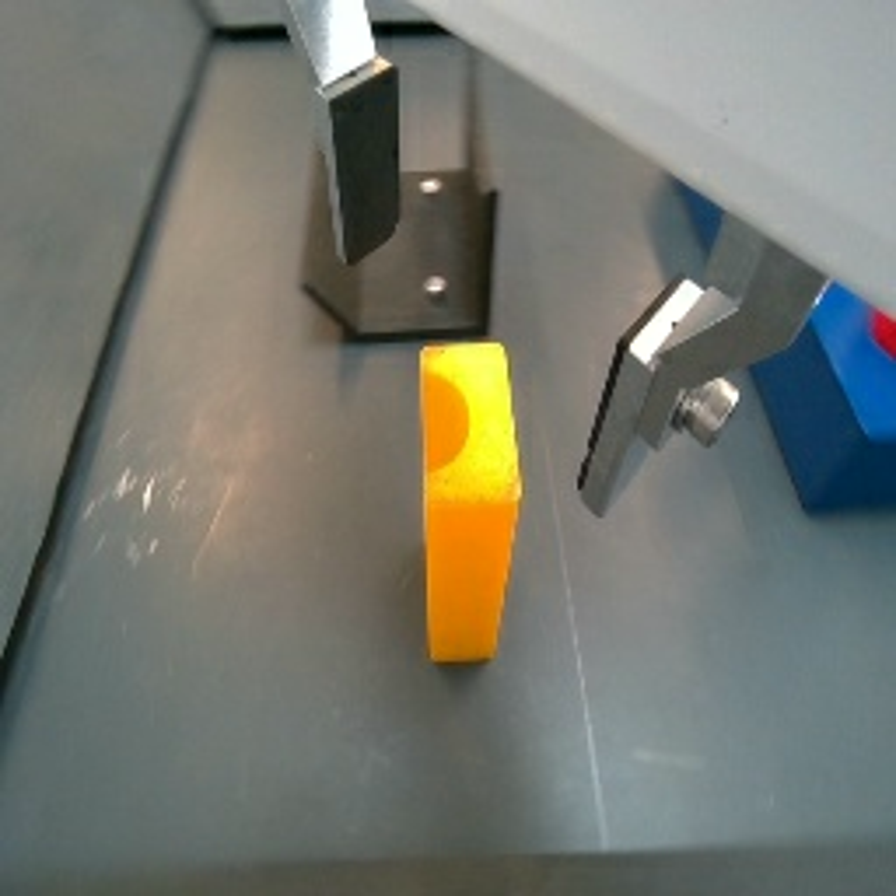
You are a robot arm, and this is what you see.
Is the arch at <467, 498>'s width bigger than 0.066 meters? no
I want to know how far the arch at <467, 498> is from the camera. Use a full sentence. From the lens, the arch at <467, 498> is about 6.4 inches away.
